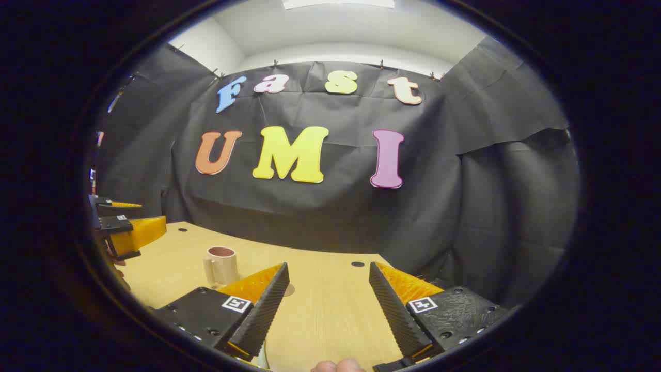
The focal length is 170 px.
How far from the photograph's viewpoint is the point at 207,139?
0.80 metres

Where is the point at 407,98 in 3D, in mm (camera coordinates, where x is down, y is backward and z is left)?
(-627, -769, -441)

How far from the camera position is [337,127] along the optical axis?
0.77m

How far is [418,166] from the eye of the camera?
2.368 ft

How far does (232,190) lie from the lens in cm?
74.1

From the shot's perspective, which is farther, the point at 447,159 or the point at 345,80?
the point at 345,80

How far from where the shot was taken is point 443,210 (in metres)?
0.68

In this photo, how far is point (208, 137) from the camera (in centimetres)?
79.7

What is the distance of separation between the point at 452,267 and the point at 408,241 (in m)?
0.32

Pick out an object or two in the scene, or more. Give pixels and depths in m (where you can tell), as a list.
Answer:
- coaster (289,291)
- cup (222,265): 0.292 m

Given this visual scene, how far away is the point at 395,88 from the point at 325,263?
114.9cm

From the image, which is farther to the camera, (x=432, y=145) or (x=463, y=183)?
(x=432, y=145)

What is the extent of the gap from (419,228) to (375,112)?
707 mm

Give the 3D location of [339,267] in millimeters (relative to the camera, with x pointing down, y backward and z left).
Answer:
(327, -563, -23)

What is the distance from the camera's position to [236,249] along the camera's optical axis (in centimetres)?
58.2

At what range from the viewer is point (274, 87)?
0.82 m

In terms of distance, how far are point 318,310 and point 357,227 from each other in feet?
1.58
